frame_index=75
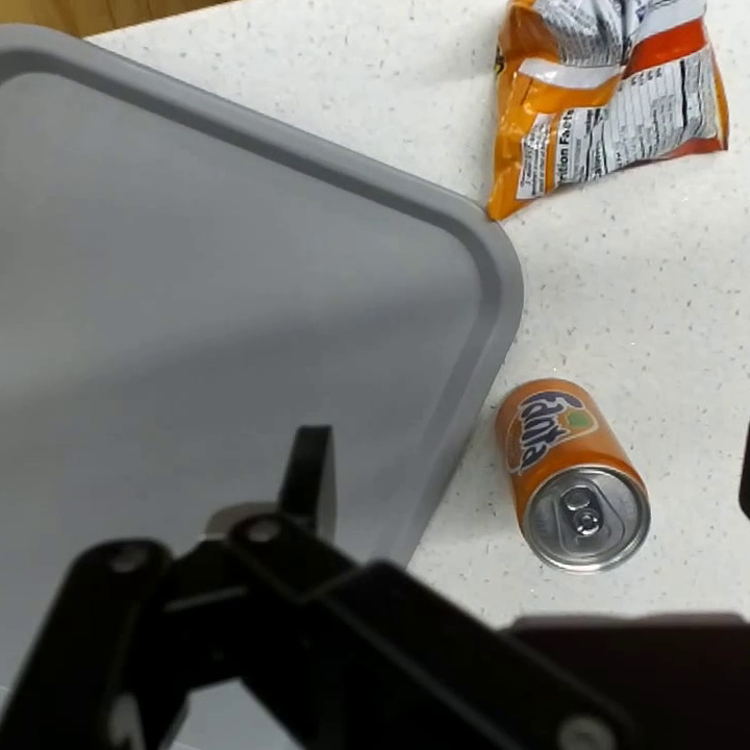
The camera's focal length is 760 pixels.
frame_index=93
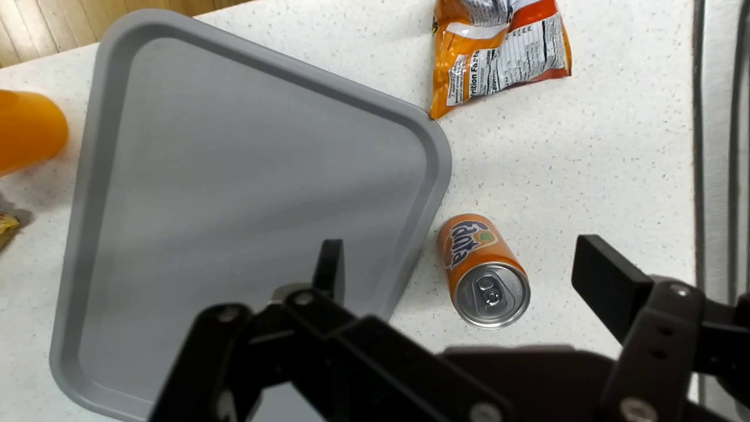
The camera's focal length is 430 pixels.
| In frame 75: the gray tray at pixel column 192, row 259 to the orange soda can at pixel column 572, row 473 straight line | 218 millimeters |
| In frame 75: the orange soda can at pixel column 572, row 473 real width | 51 millimeters |
